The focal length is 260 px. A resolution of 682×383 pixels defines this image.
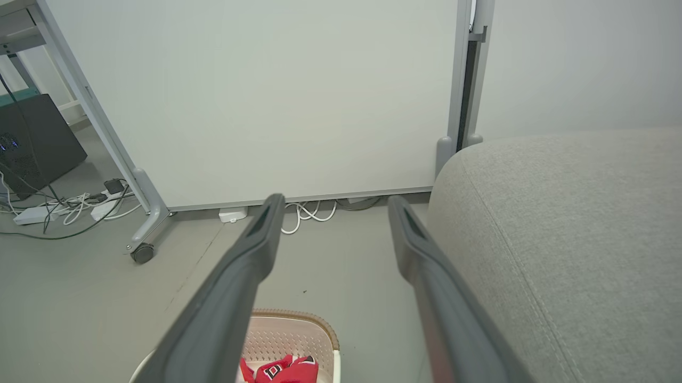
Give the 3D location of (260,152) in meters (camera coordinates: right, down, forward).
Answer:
(-0.229, -0.111, 0.763)

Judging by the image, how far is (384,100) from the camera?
0.66m

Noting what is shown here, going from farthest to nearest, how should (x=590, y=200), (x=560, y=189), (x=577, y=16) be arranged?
1. (x=577, y=16)
2. (x=560, y=189)
3. (x=590, y=200)

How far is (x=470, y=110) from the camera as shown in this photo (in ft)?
2.18

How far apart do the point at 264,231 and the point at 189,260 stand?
2.769ft

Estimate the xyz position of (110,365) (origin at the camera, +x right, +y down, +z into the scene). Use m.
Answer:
(-0.504, 0.388, 0.541)

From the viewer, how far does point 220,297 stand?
0.213ft

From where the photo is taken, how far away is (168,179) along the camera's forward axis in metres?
0.84

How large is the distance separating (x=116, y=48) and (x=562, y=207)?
0.94 m

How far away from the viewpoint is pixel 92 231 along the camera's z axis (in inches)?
38.64

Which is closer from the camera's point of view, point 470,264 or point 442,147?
point 470,264

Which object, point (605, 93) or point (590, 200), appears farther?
point (605, 93)

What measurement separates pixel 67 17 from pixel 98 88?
0.17 metres

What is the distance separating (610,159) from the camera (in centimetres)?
31.3

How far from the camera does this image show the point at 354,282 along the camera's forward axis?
0.64 meters

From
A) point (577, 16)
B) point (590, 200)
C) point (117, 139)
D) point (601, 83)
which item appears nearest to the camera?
point (590, 200)

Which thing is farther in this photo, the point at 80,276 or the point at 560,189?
the point at 80,276

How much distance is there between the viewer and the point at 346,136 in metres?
0.72

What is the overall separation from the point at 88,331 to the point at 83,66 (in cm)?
68.4

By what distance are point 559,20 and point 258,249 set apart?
0.78 m

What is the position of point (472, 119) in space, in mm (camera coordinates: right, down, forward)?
(352, -184, 676)

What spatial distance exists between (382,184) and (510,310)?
0.59 meters

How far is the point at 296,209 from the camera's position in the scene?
3.041 feet
